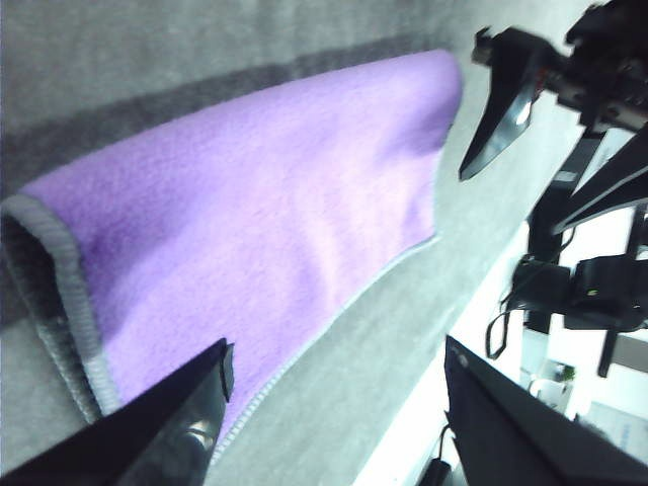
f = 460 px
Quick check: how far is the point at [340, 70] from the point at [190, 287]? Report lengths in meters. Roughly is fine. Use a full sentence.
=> The straight-line distance between the point at [340, 70] and the point at [190, 287] is 0.12 meters.
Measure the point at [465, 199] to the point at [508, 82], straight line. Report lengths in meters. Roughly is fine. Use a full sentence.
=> From the point at [465, 199] to the point at [508, 82] it is 0.15 meters.
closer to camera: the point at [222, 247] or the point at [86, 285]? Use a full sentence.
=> Out of the point at [222, 247] and the point at [86, 285], closest to the camera is the point at [86, 285].
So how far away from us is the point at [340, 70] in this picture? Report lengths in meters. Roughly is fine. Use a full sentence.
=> From the viewpoint of this photo, the point at [340, 70] is 0.20 meters away.
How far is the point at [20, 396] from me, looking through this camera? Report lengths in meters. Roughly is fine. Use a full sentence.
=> From the lens, the point at [20, 396] is about 0.13 meters away.
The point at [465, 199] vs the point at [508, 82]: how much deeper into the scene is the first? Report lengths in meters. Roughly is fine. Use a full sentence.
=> With the point at [508, 82] set to zero depth, the point at [465, 199] sits at 0.14 meters.
